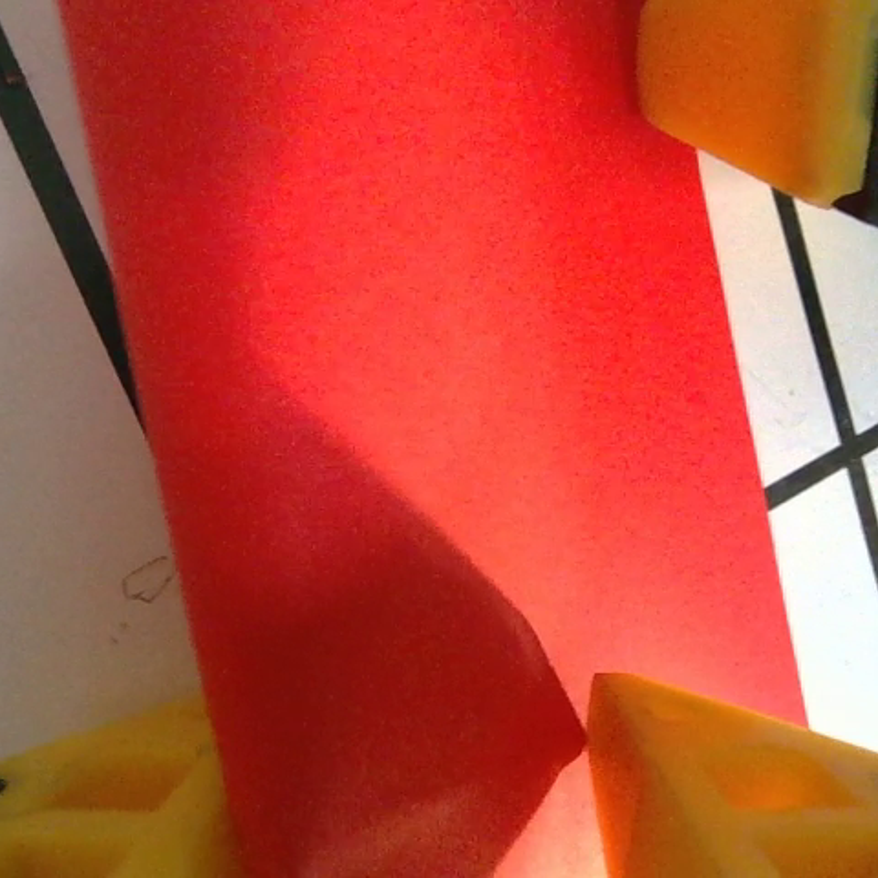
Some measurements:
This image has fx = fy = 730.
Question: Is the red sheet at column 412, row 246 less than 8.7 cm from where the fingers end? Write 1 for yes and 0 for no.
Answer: 1

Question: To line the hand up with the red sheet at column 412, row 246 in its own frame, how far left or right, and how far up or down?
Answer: left 0.4 cm, up 5.4 cm

